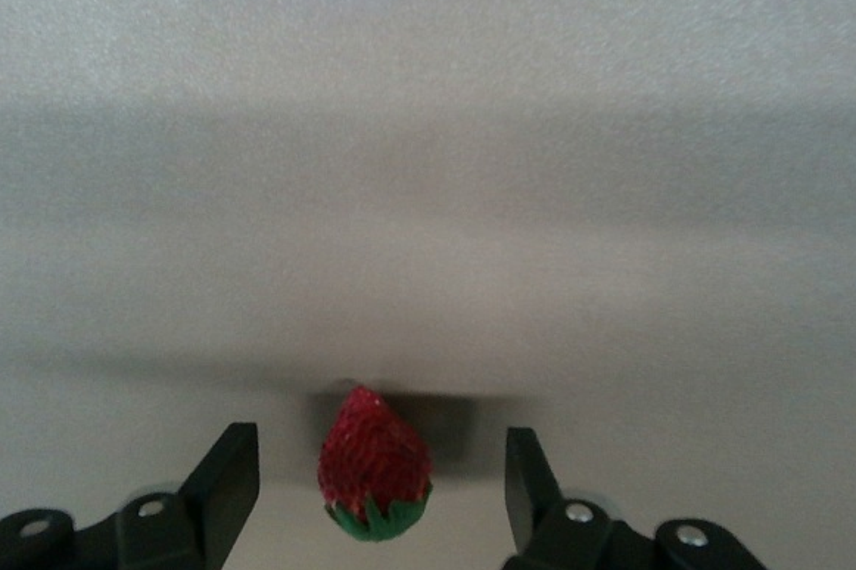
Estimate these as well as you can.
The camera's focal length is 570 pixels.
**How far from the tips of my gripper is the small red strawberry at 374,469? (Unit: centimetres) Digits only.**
2.1

